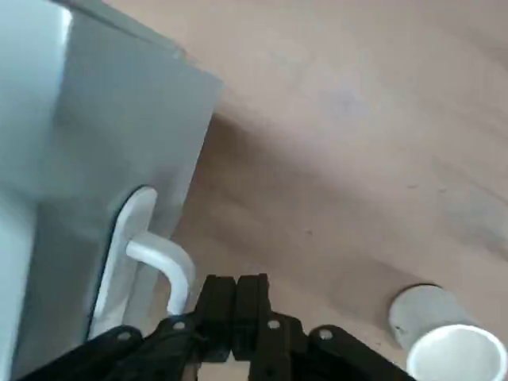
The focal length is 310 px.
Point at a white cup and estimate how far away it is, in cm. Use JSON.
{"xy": [447, 345], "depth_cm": 37.3}
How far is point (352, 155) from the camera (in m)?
0.359
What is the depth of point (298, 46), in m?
0.335
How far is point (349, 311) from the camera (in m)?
0.413
